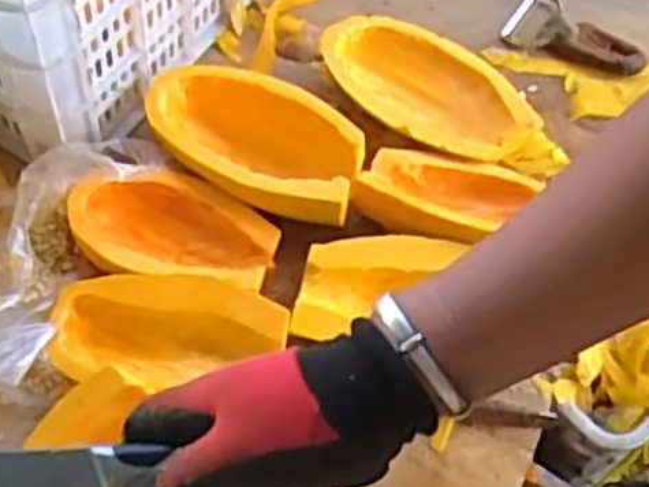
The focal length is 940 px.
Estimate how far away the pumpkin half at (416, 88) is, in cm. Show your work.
Edges: (321, 35), (530, 139)
Real size ≈ 26.5 cm
Size in the image = sqrt((530 - 321)^2 + (139 - 35)^2) = 233 px
Depth = focal length * real size / size in the image = 940 * 26.5 / 233 = 106.9 cm
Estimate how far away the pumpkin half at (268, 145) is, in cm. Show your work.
Edges: (144, 93), (355, 179)
Real size ≈ 24.7 cm
Size in the image = sqrt((355 - 144)^2 + (179 - 93)^2) = 228 px
Depth = focal length * real size / size in the image = 940 * 24.7 / 228 = 101.8 cm
